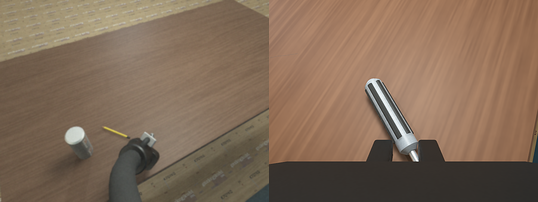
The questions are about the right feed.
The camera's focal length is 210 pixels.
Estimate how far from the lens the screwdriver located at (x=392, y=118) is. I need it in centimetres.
13.7 centimetres from the camera.

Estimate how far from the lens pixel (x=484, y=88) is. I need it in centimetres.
15.8 centimetres from the camera.

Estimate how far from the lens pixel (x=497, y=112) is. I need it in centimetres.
15.0 centimetres from the camera.

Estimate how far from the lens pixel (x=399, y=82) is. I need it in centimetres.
16.4 centimetres from the camera.

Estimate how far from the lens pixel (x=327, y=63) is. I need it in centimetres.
17.6 centimetres from the camera.

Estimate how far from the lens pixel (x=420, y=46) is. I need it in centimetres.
17.8 centimetres from the camera.

